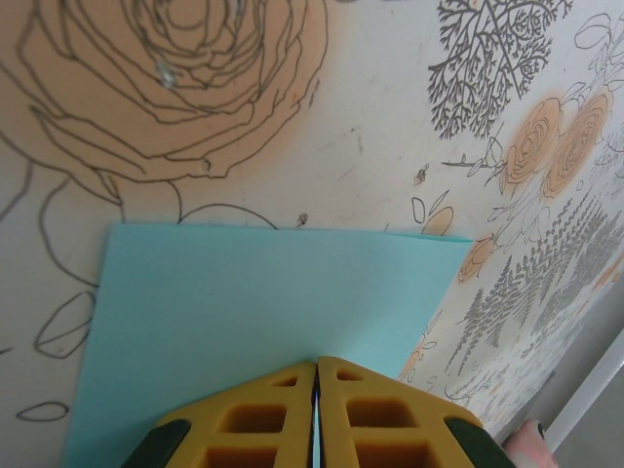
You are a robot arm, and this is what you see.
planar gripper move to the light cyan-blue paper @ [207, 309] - 0.018 meters left; 0.034 meters up
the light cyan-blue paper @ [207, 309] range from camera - 0.061 meters
